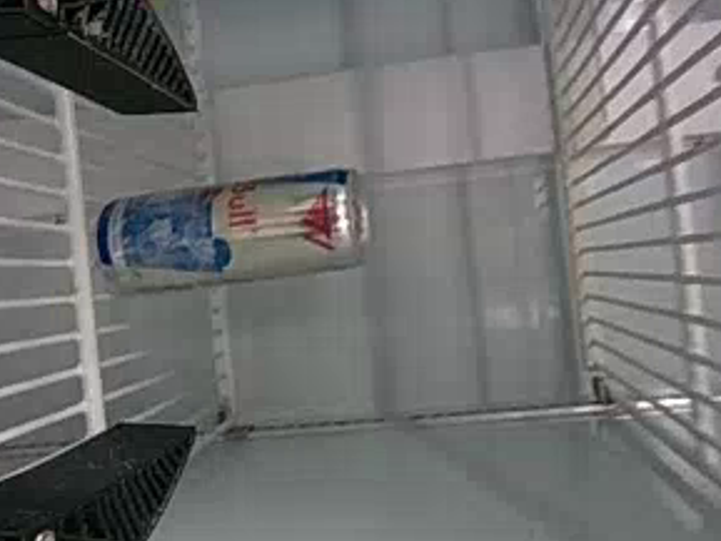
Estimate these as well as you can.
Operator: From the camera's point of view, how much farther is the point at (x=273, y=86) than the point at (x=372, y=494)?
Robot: approximately 6.0 in
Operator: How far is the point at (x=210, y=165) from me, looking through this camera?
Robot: approximately 17.2 in
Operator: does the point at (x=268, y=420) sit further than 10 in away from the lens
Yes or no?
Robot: yes
